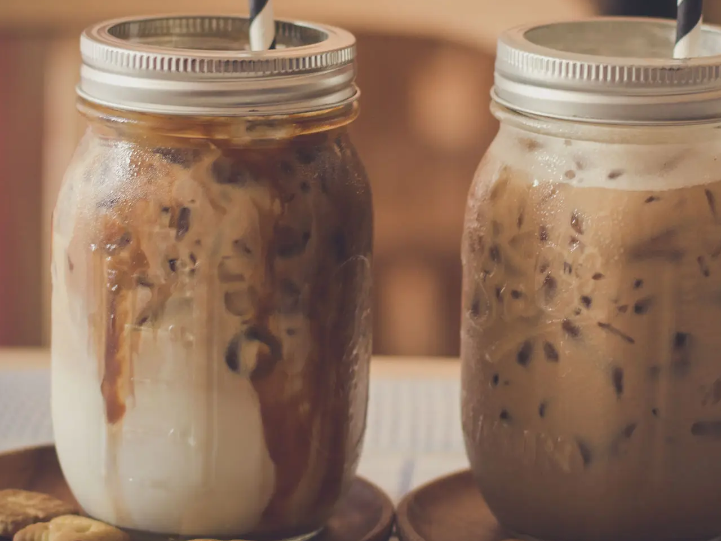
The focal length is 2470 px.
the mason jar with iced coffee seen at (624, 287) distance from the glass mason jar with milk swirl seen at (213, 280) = 10.3 centimeters
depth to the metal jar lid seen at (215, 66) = 60.9 centimeters
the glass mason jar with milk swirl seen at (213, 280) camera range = 61.6 centimeters
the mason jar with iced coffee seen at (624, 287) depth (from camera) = 62.0 centimeters
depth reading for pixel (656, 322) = 62.2 centimeters
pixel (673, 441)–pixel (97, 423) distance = 14.8 centimeters
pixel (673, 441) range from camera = 63.1 centimeters
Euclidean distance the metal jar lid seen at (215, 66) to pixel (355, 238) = 6.1 centimeters
